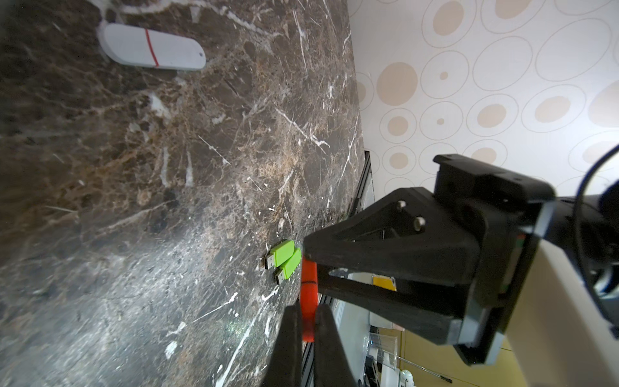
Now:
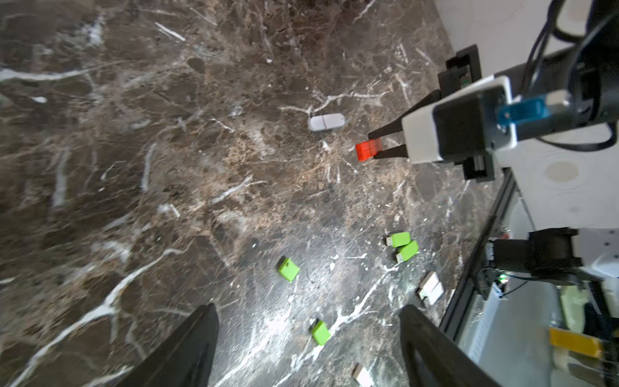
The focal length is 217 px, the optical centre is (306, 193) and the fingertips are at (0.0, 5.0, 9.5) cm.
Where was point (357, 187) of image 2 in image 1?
[227, 190]
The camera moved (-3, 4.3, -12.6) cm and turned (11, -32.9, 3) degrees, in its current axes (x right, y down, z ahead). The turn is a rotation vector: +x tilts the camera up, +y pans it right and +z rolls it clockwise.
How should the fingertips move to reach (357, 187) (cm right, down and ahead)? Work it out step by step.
In image 1: (227, 190)
Lens distortion: small
With the camera's turn undone = (227, 190) rotated by (-11, 32.9, -3) degrees = (357, 233)
Shift in y = 233 - 187 = 46 px
Pixels from centre = 233 - 193 = 40 px
Depth = (focal length * move down - pixels from centre * move ahead) / shift = (217 * 4.3 - 40 * (-12.6)) / 46 = (933.1 - (-504)) / 46 = 1437.1 / 46 = 31.2 cm
Right of the camera = (x - centre x) * depth / focal length = (357 - 306) * 31.2 / 217 = 7.3 cm
Down from the camera = (y - centre y) * depth / focal length = (187 - 193) * 31.2 / 217 = -0.9 cm
Offset = (right, down, depth) - fingertips = (7.3, -0.9, 31.2) - (0.0, 5.0, 9.5) = (7.3, -5.9, 21.7) cm
Between the fingers? no
